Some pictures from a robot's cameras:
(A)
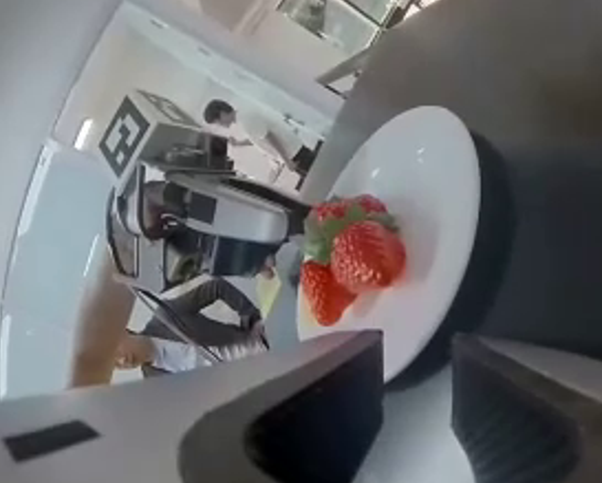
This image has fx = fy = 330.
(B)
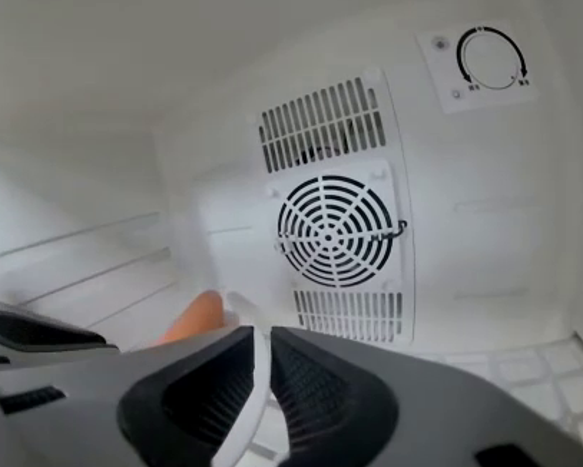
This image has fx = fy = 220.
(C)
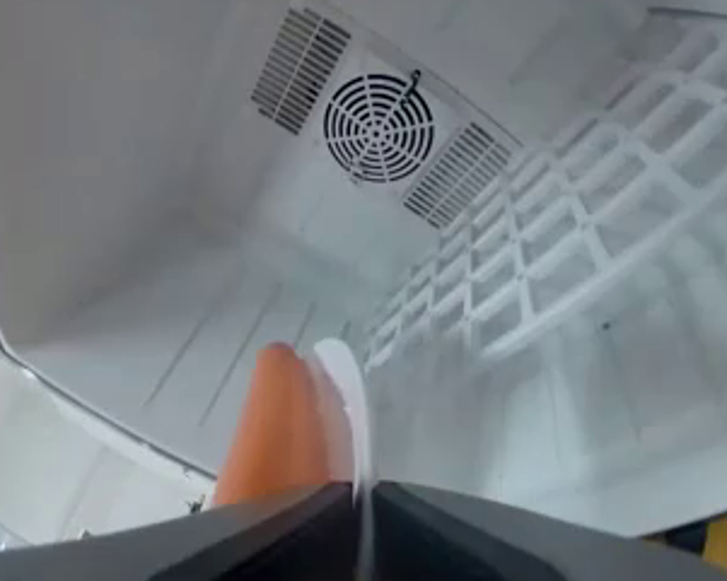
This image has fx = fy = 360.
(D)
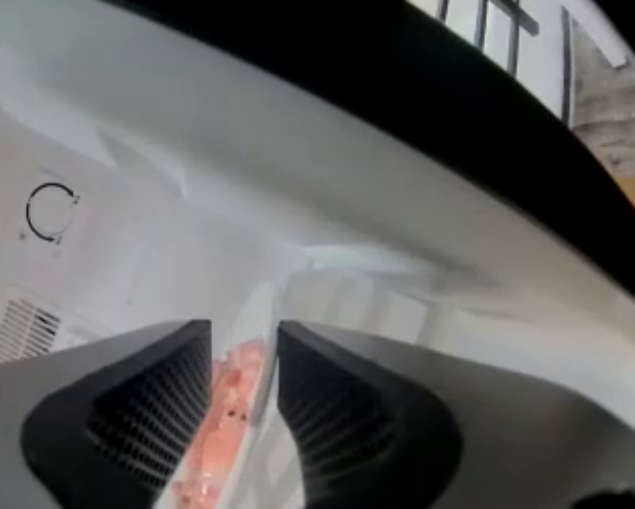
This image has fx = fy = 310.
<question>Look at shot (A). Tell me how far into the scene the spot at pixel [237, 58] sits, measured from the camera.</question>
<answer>around 1.826m</answer>
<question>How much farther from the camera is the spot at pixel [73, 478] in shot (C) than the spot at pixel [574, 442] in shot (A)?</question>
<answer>2.905m</answer>
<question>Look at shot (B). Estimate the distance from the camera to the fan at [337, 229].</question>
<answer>around 0.144m</answer>
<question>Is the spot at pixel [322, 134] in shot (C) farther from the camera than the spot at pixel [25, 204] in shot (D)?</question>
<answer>yes</answer>
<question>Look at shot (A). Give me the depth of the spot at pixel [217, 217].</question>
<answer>around 0.258m</answer>
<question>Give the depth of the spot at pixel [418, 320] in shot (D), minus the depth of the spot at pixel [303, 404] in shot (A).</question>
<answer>0.207m</answer>
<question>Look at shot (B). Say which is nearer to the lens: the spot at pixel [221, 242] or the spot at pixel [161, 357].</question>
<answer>the spot at pixel [161, 357]</answer>
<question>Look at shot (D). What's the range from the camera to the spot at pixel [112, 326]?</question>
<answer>around 0.204m</answer>
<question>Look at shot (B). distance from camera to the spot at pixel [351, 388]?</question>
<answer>around 0.060m</answer>
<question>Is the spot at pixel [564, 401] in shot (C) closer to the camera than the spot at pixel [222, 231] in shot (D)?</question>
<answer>no</answer>
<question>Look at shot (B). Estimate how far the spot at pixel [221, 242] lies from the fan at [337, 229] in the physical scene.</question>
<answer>around 0.115m</answer>
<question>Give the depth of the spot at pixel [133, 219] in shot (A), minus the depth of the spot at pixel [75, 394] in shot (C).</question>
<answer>0.081m</answer>
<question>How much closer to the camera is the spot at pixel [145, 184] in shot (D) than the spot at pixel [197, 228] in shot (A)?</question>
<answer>0.077m</answer>
